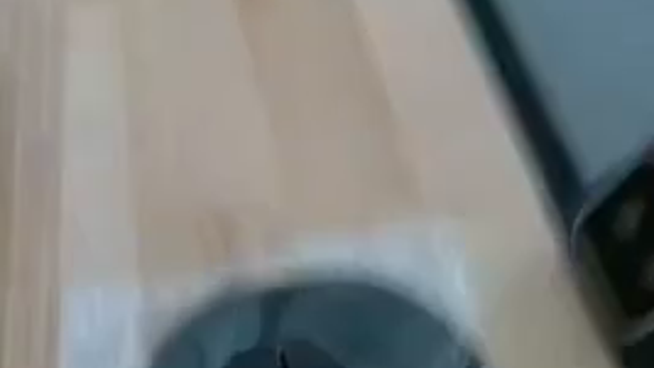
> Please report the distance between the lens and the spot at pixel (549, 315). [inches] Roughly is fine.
Around 10 inches.
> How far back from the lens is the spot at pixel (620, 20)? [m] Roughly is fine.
It's 1.60 metres away.
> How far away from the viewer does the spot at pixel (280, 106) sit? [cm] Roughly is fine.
28 centimetres from the camera.
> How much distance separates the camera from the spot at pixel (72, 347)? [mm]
Somewhere near 207 millimetres.
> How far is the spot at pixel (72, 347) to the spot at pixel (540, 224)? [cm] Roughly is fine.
About 16 centimetres, straight-line.
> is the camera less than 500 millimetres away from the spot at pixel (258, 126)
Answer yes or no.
yes
